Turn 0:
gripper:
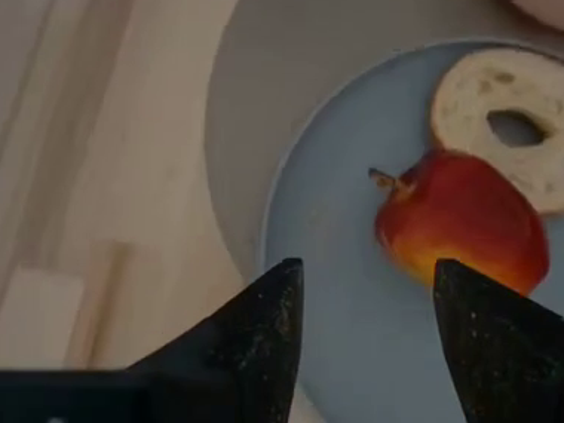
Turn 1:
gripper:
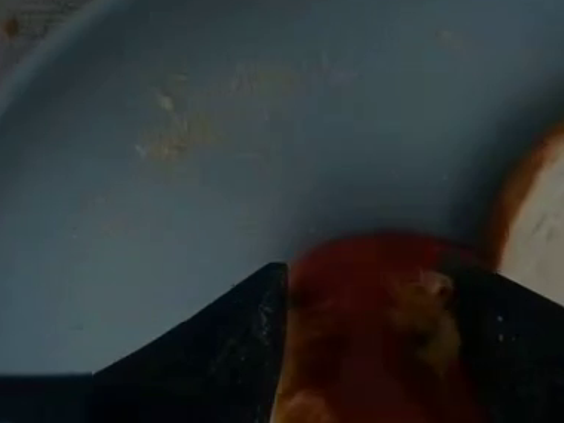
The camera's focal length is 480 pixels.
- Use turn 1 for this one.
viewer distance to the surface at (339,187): 134 mm
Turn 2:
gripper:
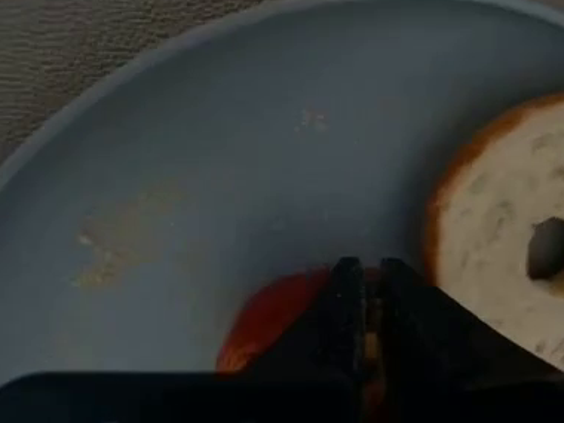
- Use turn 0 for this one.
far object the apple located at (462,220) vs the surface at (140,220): the surface at (140,220)
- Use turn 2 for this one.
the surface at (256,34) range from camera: 110 mm
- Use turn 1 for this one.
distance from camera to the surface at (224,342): 69 mm
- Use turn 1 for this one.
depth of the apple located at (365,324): 105 mm
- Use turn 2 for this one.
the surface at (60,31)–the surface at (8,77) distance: 16 mm
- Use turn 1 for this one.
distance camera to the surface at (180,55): 107 mm
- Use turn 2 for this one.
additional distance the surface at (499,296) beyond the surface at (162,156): 22 mm
